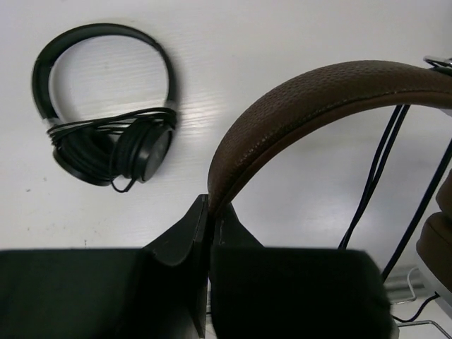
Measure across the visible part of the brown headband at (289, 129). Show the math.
Physical size ≈ 8.9 cm
Edge pixels: (210, 165), (426, 69)
Size in pixels = sqrt((426 - 210)^2 + (165 - 69)^2) = 236 px
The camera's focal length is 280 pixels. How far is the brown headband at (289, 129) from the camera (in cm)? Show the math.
Depth = focal length * physical size / size in pixels = 280 * 8.9 / 236 = 10.6 cm
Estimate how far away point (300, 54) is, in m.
0.31
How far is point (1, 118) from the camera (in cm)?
31.8
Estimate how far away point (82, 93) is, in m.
0.32
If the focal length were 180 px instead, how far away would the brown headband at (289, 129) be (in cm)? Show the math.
Depth = focal length * physical size / size in pixels = 180 * 8.9 / 236 = 6.8 cm
